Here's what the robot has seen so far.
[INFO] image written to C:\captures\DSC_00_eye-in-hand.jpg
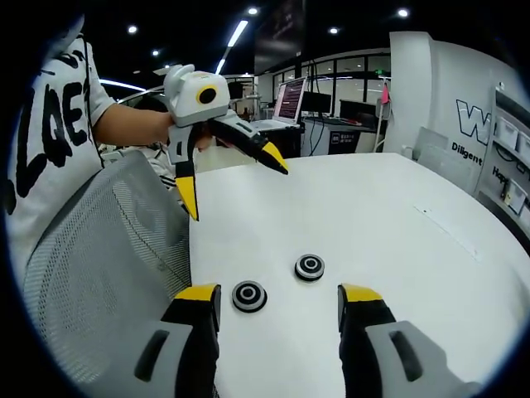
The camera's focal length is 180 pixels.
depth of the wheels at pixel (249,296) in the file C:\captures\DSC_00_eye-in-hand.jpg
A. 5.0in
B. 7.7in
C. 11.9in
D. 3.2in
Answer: B
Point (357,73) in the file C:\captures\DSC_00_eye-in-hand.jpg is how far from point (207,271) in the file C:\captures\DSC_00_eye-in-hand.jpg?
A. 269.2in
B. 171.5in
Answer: B
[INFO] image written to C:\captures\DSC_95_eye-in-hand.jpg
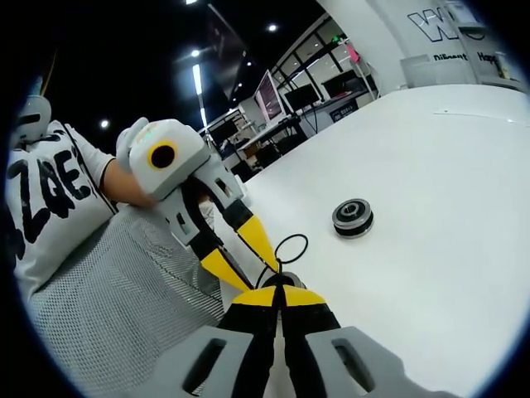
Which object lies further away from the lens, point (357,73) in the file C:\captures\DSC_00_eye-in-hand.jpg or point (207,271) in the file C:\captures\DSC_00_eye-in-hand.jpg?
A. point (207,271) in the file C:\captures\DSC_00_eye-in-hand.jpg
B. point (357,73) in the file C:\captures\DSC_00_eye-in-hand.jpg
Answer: B
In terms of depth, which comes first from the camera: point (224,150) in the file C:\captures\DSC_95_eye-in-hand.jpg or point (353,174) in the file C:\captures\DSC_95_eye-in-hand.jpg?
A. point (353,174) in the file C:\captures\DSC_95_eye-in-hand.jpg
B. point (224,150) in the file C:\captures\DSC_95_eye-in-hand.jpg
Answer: A
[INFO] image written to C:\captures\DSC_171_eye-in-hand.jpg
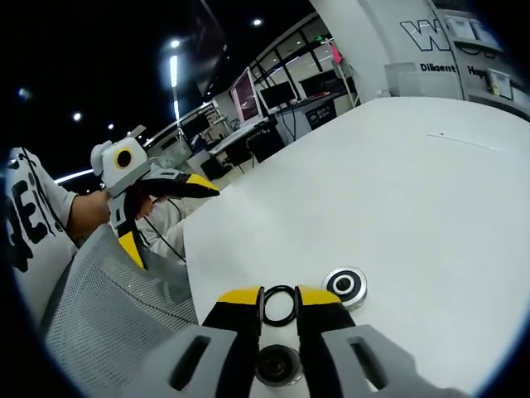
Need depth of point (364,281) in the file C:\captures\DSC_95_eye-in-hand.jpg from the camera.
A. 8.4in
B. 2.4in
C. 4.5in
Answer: C
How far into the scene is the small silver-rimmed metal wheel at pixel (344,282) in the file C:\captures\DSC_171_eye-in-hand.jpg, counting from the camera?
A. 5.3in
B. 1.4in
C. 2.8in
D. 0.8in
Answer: A
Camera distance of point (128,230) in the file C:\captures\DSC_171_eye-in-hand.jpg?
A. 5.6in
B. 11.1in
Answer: A
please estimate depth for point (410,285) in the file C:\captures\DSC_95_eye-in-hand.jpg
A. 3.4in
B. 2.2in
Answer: A
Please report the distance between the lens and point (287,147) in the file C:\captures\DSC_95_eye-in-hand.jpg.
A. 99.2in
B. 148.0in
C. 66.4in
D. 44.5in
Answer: A
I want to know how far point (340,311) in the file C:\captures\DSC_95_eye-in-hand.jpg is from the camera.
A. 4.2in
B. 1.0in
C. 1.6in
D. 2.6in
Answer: A
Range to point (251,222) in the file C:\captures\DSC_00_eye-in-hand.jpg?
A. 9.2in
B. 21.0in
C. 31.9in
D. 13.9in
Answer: D
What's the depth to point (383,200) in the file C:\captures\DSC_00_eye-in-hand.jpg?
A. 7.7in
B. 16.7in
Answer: B
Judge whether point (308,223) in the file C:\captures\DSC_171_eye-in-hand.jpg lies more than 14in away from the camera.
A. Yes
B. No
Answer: B
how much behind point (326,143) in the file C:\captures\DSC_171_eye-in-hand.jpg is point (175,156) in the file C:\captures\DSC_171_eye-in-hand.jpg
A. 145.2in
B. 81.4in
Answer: A
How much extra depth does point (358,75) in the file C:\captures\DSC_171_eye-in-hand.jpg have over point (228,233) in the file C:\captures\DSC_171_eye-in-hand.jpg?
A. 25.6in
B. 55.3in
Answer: B
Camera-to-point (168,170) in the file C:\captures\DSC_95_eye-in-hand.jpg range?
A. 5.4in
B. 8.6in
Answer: A
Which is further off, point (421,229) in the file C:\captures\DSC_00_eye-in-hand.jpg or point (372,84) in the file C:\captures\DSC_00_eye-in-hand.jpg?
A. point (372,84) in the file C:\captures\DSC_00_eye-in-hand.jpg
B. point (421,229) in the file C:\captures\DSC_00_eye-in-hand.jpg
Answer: A
